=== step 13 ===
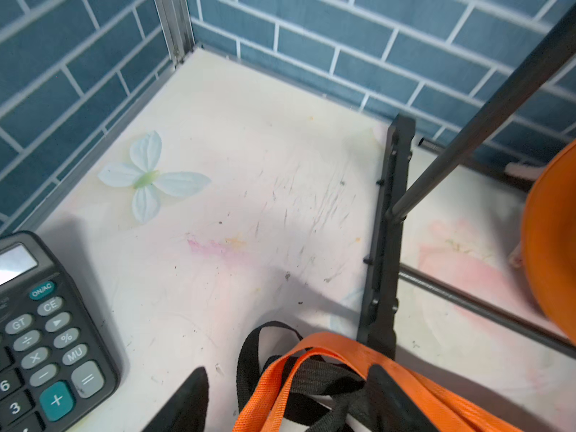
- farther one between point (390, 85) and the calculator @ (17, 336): point (390, 85)
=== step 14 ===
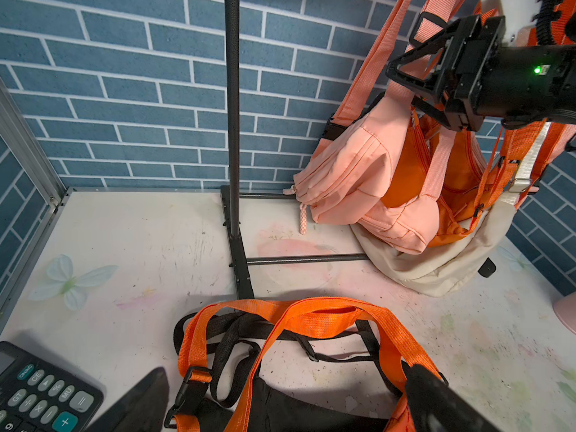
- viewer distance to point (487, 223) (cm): 41.7
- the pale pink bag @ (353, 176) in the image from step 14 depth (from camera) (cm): 36.9
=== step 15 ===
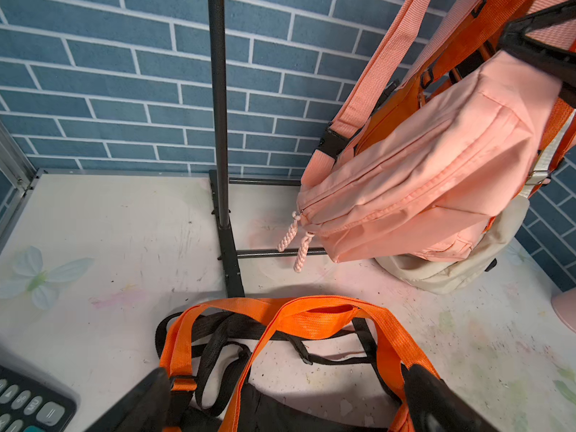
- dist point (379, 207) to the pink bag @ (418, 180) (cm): 4.0
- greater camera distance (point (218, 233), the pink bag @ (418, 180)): point (218, 233)
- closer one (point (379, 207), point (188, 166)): point (379, 207)
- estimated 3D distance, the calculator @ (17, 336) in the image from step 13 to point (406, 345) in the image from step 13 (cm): 32.5
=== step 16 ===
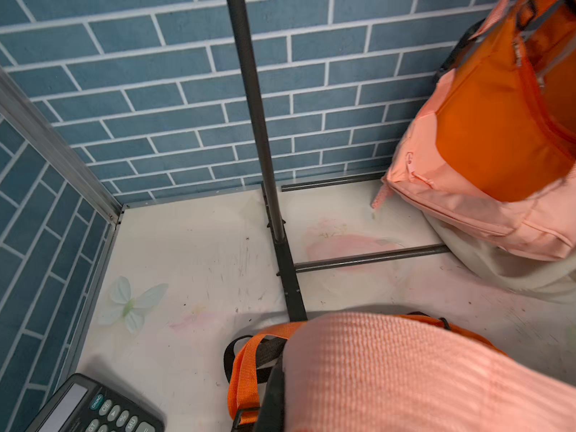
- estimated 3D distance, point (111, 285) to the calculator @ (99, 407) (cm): 18.7
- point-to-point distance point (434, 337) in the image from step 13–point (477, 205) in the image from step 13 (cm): 18.0
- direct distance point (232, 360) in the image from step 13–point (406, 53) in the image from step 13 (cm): 38.7
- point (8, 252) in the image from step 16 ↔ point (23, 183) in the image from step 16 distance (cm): 11.0
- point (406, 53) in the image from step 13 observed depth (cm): 32.2
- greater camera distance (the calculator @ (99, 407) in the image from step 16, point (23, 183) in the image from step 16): point (23, 183) in the image from step 16
